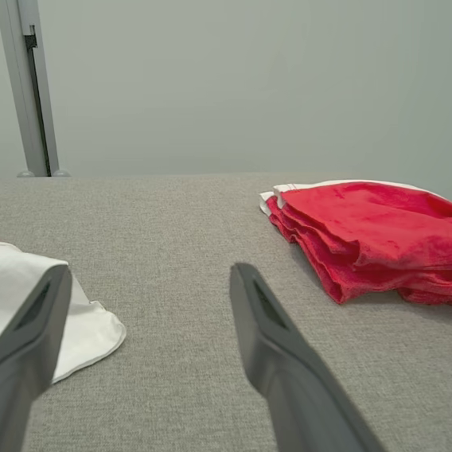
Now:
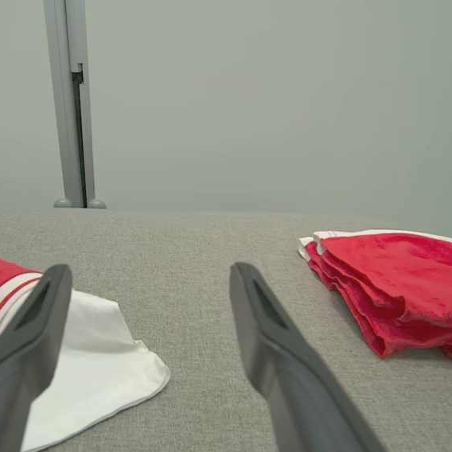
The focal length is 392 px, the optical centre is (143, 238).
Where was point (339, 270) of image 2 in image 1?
[298, 222]
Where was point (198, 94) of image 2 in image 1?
[160, 54]
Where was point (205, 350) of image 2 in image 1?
[163, 307]
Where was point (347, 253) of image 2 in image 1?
[306, 204]
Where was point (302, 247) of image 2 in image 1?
[263, 202]
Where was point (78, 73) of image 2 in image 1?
[31, 36]
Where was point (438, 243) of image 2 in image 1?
[396, 190]
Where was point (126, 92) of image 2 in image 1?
[85, 55]
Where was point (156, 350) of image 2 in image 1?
[113, 310]
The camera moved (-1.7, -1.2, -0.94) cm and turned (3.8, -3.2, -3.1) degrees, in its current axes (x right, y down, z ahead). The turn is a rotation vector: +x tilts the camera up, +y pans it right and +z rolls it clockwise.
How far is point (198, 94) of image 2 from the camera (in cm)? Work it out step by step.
Match in image 1: (160, 54)
Lens distortion: small
Corrected for the turn = (160, 54) rotated by (-3.8, 3.2, 3.1) degrees = (190, 86)
Shift in x = 190 - 198 = -8 px, too small to triangulate
Estimated depth ≈ 73.3 cm
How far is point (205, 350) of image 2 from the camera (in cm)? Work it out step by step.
Match in image 1: (163, 307)
Lens distortion: small
Corrected for the turn = (163, 307) rotated by (-3.8, 3.2, 3.1) degrees = (181, 336)
Shift in x = 181 - 205 = -24 px
Pixels from centre = 181 - 143 = 38 px
Depth = (focal length · move right - pixels from centre · move ahead) / shift = (392 · (-1.7) - 38 · (-0.94)) / (-24) = (-666.4 - (-35.72)) / (-24) = -630.68 / (-24) = 26.3 cm
